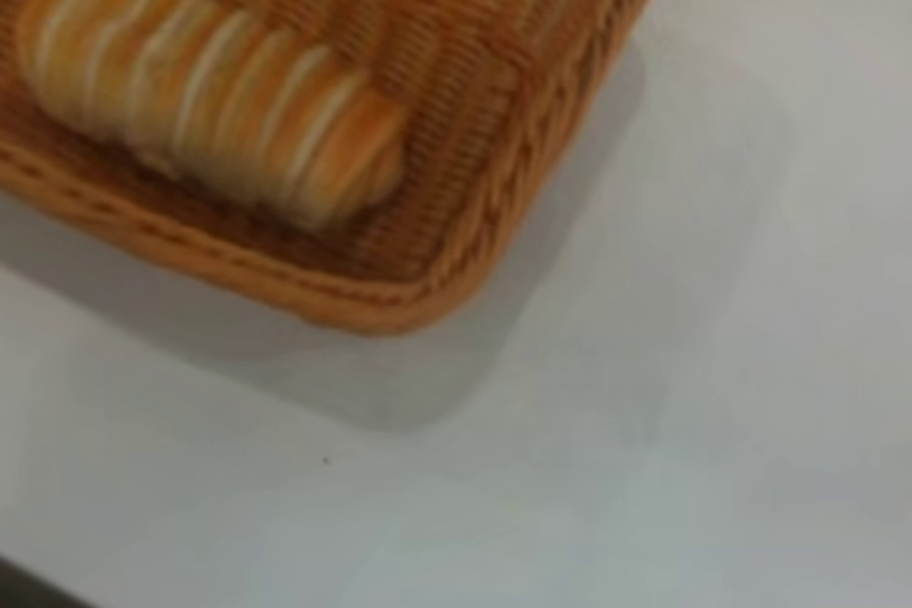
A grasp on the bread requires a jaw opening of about 62 millimeters.
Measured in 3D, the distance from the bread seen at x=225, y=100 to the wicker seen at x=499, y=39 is 119 millimeters.
